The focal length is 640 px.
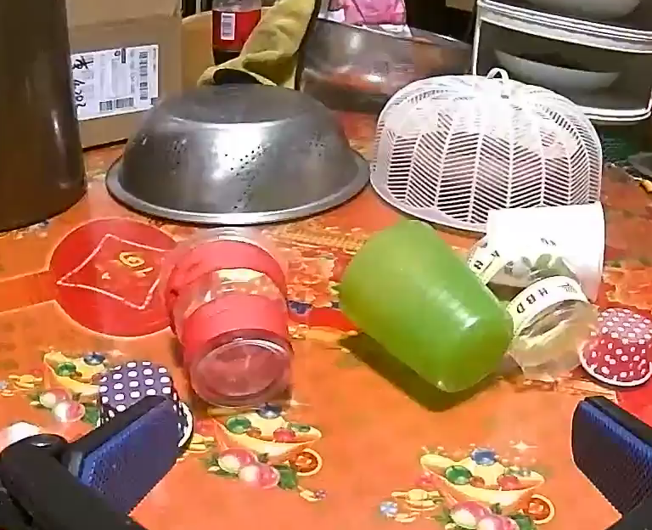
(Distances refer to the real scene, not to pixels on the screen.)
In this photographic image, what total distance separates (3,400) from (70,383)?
4.1 cm

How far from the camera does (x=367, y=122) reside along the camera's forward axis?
0.759m

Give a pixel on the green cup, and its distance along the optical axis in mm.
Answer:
(424, 305), 323 mm

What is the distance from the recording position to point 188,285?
0.321 metres

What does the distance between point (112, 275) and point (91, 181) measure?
0.186m

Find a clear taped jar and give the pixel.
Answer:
(543, 309)

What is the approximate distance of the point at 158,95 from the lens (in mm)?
672

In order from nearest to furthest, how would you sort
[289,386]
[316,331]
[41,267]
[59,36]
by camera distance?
[289,386]
[316,331]
[41,267]
[59,36]

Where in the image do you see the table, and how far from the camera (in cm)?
[356, 470], 29.3 cm

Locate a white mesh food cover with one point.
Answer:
(488, 156)

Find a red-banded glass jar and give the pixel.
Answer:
[233,313]

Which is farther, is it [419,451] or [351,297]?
[351,297]

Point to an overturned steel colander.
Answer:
(238,156)

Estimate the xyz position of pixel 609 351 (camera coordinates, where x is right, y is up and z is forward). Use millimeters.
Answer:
(164, -51, 340)

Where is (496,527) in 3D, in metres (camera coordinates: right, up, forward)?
(0.075, -0.120, 0.262)

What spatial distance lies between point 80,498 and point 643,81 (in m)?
0.757

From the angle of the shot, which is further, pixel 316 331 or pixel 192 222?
pixel 192 222

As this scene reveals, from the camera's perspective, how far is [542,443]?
308mm

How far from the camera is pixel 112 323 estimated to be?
38.6cm

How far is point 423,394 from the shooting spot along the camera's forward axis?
341mm

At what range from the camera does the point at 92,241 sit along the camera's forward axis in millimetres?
476

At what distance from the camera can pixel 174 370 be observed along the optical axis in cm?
35.0

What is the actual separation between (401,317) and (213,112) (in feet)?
1.014
